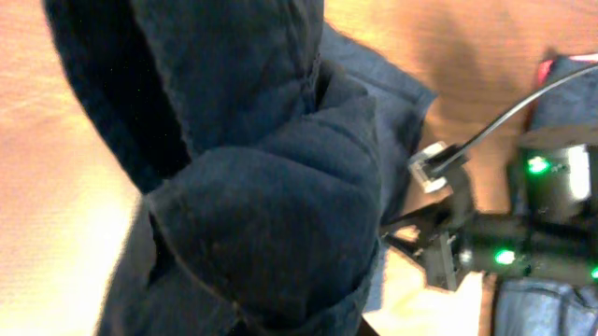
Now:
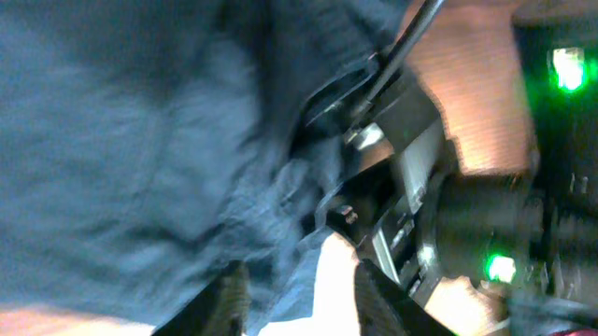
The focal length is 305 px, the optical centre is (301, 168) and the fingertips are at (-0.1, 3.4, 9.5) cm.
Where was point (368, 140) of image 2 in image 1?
[435, 187]
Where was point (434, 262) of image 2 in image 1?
[469, 260]
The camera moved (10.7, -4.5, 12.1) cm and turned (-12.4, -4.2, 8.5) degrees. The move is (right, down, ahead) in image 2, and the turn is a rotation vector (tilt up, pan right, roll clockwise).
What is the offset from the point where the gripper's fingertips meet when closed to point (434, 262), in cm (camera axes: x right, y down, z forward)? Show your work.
Same point in image 1: (469, 260)
Lens distortion: small
Without the rotation = (469, 260) rotated by (12.4, 4.2, -8.5) degrees = (500, 167)
Shift in y = 167 - 262 = -95 px
Pixels from centre = 167 - 168 = -1 px
Depth = (focal length * move down - pixels from centre * move ahead) / shift = (305 * (-4.5) - (-1) * 12.1) / (-95) = (-1372.5 - (-12.1)) / (-95) = -1360.4 / (-95) = 14.3 cm
Right of the camera = (x - centre x) * depth / focal length = (434 - 301) * 14.3 / 305 = 6.2 cm
Down from the camera = (y - centre y) * depth / focal length = (262 - 168) * 14.3 / 305 = 4.4 cm
From the fingertips = (right, down, depth) - fingertips = (6.2, 4.4, 14.3) - (-0.1, 3.4, 9.5) = (6.3, 1.0, 4.8) cm
Is that point where the fingertips would close? no
